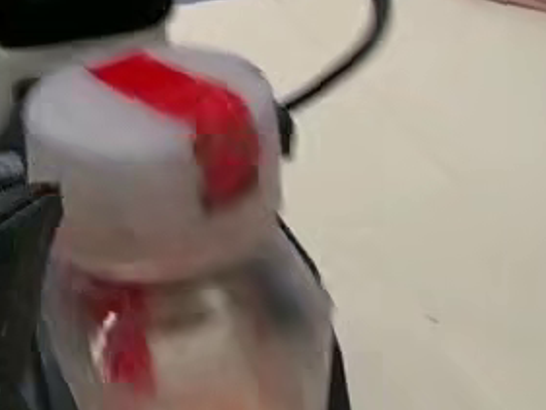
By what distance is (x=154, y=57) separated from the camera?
145 millimetres

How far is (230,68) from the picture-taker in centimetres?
14.1

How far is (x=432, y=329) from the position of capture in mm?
385

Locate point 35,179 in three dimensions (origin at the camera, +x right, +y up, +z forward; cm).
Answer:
(-4.1, 0.4, 13.2)

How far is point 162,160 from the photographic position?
0.387ft

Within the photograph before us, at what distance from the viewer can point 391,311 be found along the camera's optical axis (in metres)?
0.394

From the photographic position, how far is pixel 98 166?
11.9 centimetres

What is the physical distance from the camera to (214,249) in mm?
129

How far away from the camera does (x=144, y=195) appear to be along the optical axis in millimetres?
120

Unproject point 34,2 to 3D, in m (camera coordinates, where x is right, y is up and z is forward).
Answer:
(-0.051, 0.043, 0.158)

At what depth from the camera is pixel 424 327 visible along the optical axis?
0.387m

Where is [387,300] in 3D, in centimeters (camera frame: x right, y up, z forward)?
(5.9, -4.9, 40.2)
